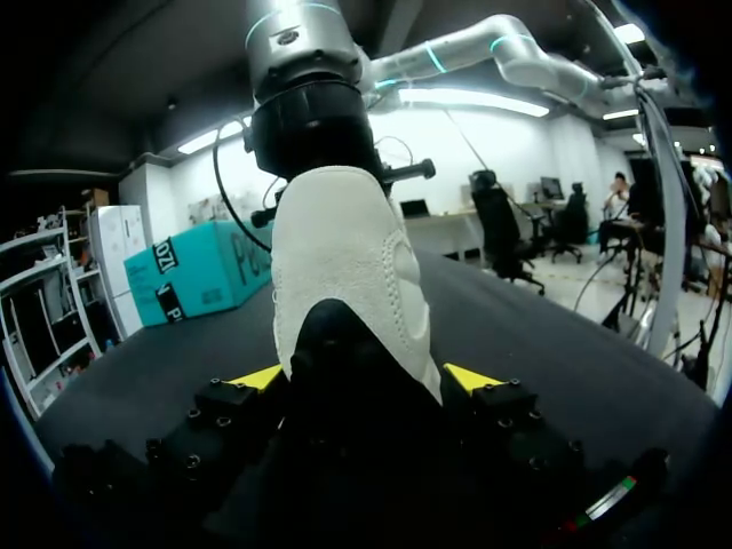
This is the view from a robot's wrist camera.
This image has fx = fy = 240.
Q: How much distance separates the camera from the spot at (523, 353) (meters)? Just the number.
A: 0.134
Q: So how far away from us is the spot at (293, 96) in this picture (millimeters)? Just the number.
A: 91
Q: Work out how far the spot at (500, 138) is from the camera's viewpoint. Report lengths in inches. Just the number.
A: 118.8
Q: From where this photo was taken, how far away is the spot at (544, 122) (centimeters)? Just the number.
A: 294.2
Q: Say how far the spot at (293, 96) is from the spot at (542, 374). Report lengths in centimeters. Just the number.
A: 20.7
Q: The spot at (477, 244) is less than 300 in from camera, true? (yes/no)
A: yes
